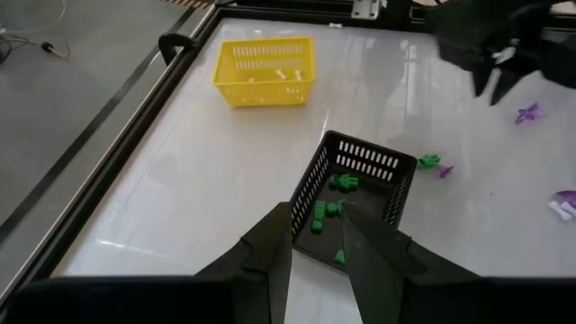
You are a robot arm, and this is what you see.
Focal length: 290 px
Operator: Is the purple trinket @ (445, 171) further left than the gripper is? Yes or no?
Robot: No
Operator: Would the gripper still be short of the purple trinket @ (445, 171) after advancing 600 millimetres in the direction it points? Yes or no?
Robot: No
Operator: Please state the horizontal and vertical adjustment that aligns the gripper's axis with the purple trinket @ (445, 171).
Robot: 191 millimetres right, then 82 millimetres down
